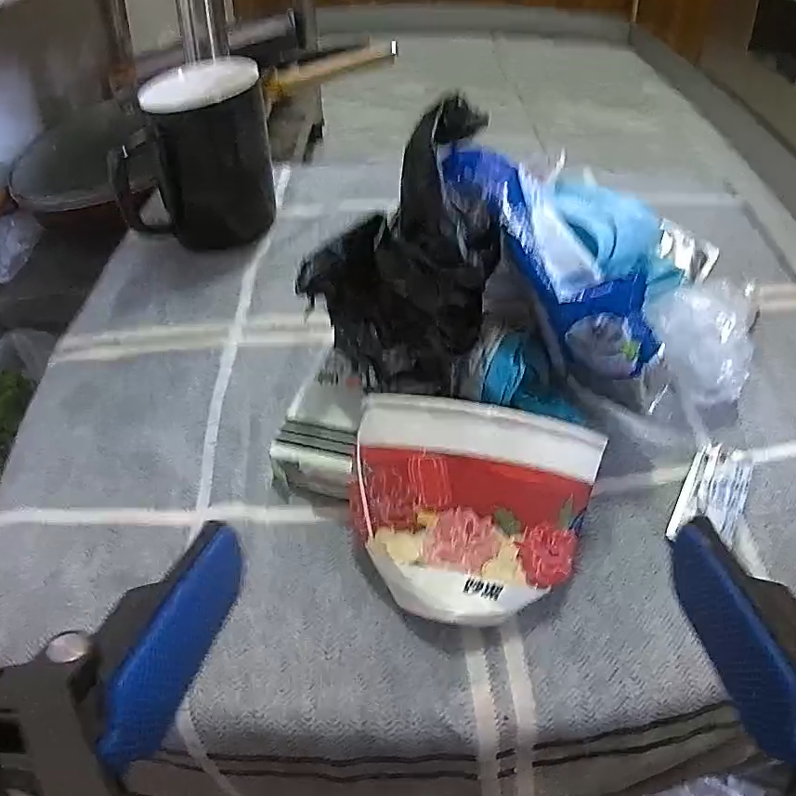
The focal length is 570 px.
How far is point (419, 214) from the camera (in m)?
0.202
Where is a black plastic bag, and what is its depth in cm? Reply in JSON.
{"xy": [399, 281], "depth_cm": 21.6}
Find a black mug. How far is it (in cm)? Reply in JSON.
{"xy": [203, 110], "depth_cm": 28.4}
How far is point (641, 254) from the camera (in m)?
0.302
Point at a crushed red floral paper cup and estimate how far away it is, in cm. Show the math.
Position in the image: (466, 496)
Endpoints: (351, 486), (577, 539)
Size in pixels = √((577 - 351)² + (539 - 486)²) = 232 px
Real size ≈ 8.8 cm
Depth = focal length × real size / size in pixels = 570 × 8.8 / 232 = 21.6 cm
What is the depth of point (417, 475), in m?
0.208
